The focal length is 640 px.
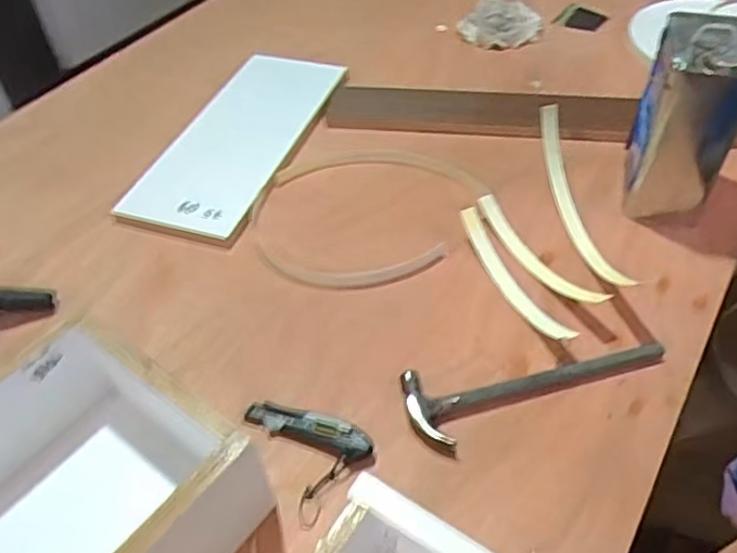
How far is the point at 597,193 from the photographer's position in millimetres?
943

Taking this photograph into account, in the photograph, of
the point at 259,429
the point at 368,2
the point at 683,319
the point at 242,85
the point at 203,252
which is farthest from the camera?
the point at 368,2

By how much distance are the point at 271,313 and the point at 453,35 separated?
0.699 meters

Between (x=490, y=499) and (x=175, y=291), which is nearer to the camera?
(x=490, y=499)

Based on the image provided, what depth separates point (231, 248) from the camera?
2.881 ft

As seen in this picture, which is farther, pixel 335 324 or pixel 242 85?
pixel 242 85

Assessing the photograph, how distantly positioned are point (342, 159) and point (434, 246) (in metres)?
0.227

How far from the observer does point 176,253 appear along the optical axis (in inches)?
33.83

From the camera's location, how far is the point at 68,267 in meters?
0.828

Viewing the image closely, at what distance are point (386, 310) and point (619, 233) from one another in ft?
1.160

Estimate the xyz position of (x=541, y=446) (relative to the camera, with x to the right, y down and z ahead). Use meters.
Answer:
(0.188, 0.185, 0.697)

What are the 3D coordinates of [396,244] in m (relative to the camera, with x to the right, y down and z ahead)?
(0.039, -0.044, 0.883)

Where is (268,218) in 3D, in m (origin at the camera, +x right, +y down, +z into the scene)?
(-0.141, -0.082, 0.903)

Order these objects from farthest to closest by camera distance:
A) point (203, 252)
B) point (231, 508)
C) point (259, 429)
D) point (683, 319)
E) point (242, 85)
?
point (242, 85)
point (203, 252)
point (683, 319)
point (259, 429)
point (231, 508)

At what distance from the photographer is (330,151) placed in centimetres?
101.1

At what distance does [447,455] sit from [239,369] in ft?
0.883

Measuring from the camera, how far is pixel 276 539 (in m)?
0.635

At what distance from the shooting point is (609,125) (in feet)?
3.390

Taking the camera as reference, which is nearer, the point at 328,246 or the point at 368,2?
the point at 328,246

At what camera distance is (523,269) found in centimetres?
85.3

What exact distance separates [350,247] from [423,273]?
110mm

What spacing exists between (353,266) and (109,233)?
1.103 ft

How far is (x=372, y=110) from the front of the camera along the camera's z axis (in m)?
1.072
